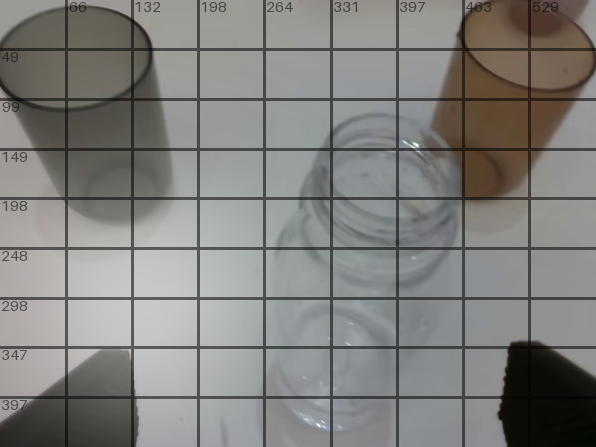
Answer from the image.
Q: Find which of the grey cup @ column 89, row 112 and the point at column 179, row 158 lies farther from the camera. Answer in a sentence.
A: The point at column 179, row 158 is farther.
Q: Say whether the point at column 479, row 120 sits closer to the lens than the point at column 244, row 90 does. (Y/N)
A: Y
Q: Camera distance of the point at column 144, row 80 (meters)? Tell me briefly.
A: About 0.246 meters from the camera.
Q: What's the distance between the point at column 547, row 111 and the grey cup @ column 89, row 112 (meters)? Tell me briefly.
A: Roughly 0.210 meters in a straight line.
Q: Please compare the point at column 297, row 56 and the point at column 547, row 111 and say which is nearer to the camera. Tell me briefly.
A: Looks like the point at column 547, row 111.
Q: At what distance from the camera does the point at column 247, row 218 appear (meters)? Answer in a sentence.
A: It's roughly 0.316 meters from the lens.
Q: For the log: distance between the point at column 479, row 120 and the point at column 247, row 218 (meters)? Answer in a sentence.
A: I get 0.134 meters.
